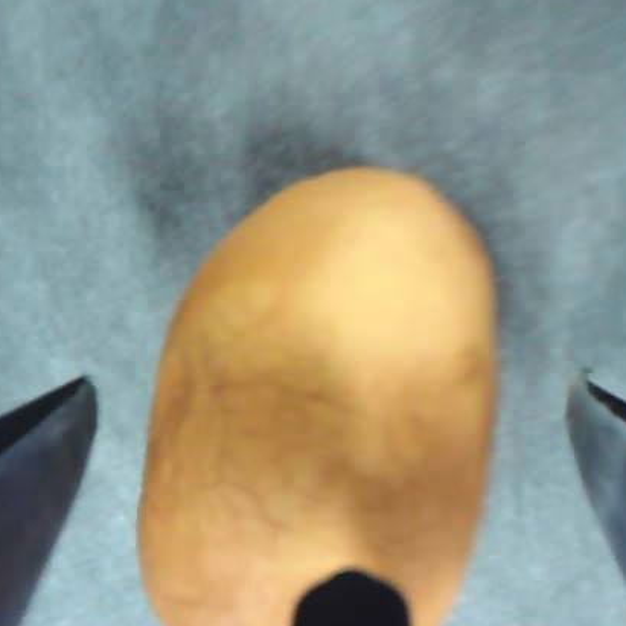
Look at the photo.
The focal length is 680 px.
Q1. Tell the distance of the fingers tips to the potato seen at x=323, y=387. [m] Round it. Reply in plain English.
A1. Distance from the fingertips to the potato seen at x=323, y=387: 0.03 meters.

